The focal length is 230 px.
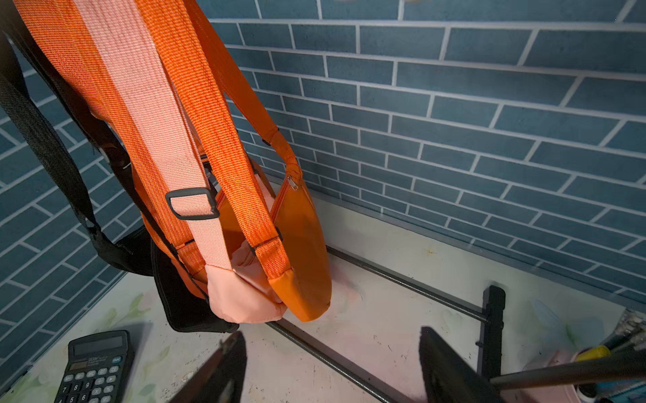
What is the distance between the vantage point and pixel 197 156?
0.617ft

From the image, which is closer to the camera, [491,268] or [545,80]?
[545,80]

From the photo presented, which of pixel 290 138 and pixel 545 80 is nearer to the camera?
pixel 545 80

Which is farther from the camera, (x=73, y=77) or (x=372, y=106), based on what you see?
(x=372, y=106)

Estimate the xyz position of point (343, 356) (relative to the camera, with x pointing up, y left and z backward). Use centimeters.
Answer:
(-24.9, -3.1, -40.9)

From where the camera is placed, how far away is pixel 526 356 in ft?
1.26

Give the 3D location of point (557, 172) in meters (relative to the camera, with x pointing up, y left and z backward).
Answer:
(0.051, -0.346, -0.338)

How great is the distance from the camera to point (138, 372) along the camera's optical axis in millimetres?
431

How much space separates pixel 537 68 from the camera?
0.910 feet

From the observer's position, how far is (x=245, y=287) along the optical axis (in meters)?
0.25

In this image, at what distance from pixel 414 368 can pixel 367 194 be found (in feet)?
1.17

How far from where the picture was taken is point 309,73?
0.43m

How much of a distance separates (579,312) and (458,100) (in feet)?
1.40

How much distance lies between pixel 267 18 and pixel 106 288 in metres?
0.72

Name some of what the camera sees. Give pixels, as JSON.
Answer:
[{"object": "end orange bag", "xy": [303, 251]}]

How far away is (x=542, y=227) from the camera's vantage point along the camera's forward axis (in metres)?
0.41

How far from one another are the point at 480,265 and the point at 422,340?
0.49 m

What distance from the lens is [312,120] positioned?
20.00 inches
